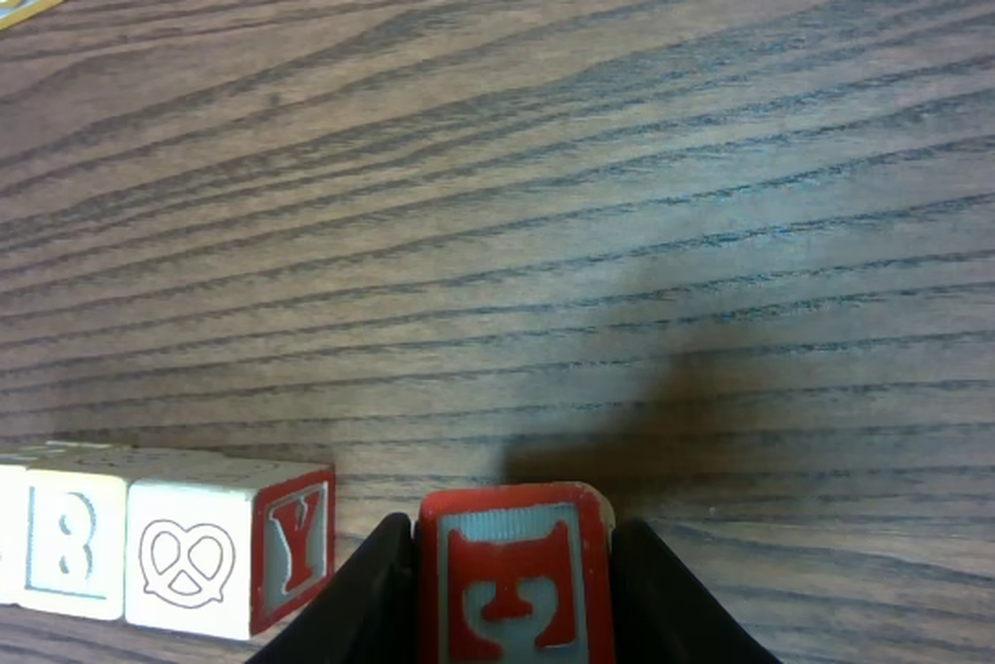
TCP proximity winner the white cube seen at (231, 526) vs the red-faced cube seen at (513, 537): red-faced cube
